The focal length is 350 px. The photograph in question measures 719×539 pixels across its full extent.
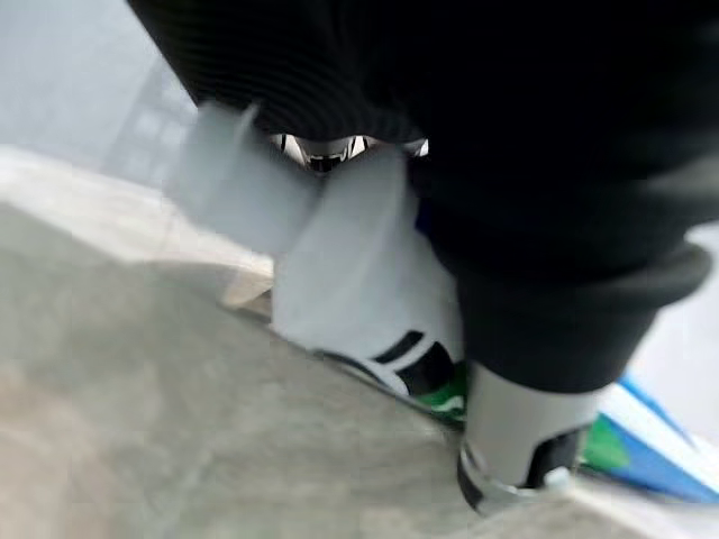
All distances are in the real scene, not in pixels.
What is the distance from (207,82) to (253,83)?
1.1 cm

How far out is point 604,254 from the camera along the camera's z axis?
0.173ft

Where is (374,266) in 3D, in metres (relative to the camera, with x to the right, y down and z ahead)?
(0.001, -0.005, 0.068)

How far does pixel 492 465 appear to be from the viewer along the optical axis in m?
0.097

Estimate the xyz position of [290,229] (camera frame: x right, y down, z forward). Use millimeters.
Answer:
(-16, -13, 73)

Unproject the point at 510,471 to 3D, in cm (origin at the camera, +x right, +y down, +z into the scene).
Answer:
(3.8, 4.9, 9.6)

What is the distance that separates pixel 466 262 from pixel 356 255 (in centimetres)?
2.1

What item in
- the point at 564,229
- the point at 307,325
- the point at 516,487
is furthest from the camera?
the point at 516,487

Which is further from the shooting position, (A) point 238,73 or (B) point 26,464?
(B) point 26,464

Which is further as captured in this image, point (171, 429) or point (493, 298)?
point (171, 429)

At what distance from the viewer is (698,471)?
117mm

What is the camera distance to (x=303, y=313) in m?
0.075

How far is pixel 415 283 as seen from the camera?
71mm

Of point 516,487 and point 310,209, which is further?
point 516,487

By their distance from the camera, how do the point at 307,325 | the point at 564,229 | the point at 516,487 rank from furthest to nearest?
1. the point at 516,487
2. the point at 307,325
3. the point at 564,229

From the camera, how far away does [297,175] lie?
0.071 metres

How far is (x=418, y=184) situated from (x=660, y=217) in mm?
36

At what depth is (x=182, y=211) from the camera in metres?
0.073

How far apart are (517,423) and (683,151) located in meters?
0.062

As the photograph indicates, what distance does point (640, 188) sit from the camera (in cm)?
4.7

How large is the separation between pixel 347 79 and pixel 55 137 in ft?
2.451

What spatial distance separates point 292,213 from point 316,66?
0.089ft

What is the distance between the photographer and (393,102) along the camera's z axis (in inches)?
2.36
